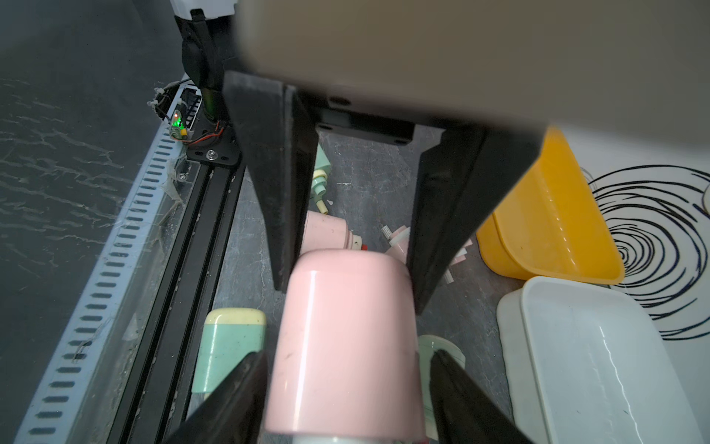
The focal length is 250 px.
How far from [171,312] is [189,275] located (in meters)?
0.041

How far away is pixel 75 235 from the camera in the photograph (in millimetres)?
291

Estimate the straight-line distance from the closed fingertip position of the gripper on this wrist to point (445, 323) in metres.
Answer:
0.322

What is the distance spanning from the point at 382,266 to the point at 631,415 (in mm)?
553

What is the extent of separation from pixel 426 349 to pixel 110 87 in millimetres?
568

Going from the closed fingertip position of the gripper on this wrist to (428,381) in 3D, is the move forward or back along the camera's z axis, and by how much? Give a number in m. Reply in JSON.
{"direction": "forward", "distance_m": 0.155}

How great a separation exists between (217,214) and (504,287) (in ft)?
1.540

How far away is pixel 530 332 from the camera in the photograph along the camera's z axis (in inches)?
12.44

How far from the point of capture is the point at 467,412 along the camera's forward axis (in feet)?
0.222

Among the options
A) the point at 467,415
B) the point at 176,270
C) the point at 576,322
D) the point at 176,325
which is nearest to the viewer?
the point at 467,415

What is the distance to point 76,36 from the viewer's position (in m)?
0.409

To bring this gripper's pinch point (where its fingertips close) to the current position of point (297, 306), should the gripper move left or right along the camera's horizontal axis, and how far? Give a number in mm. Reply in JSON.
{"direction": "left", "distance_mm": 20}

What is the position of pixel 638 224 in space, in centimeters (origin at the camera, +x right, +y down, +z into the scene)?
(58.7, 0.7, 49.9)

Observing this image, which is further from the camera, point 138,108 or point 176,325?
point 138,108

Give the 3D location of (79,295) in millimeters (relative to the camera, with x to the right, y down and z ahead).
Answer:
(-292, 76, 269)

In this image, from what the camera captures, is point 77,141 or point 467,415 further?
point 77,141

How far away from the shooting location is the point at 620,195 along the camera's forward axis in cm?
53.2

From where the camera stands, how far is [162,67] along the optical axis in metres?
0.427

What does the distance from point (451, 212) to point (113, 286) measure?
1.199ft

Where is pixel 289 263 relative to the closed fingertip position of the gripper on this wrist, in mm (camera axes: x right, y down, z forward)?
(-25, -34, 9)

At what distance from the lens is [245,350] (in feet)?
0.727

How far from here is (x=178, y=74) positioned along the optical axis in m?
0.430

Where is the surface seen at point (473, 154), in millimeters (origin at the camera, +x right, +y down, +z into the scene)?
(41, -20, 80)

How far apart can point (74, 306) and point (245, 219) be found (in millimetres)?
193

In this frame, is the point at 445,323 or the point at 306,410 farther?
the point at 445,323

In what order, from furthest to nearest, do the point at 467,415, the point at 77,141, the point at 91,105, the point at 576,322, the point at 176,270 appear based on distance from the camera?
the point at 576,322
the point at 91,105
the point at 77,141
the point at 176,270
the point at 467,415

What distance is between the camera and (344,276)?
0.321 feet
